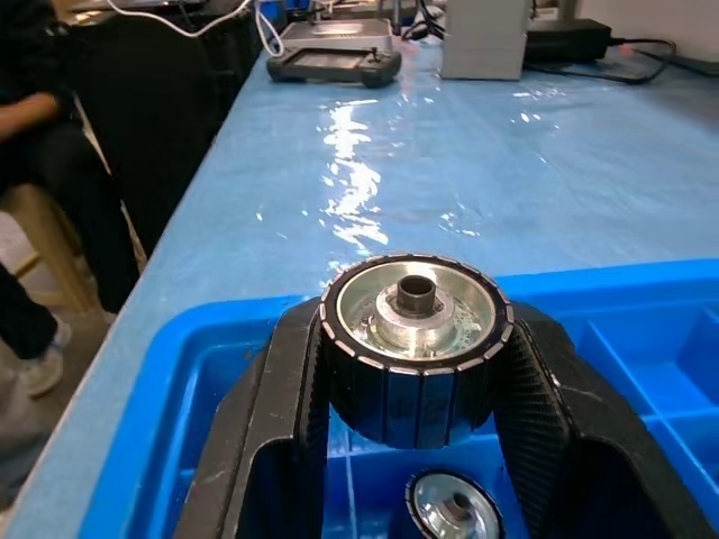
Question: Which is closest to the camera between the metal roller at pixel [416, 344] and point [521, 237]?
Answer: metal roller at pixel [416, 344]

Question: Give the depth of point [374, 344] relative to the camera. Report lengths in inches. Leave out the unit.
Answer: 3.1

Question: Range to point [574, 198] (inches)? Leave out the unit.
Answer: 14.0

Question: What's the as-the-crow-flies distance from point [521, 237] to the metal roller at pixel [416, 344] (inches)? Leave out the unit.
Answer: 10.3

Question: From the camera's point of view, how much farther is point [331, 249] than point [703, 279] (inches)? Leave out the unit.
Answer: 5.3

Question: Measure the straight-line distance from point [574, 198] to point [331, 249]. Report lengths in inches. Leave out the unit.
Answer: 8.0

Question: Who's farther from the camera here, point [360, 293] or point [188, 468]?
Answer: point [188, 468]

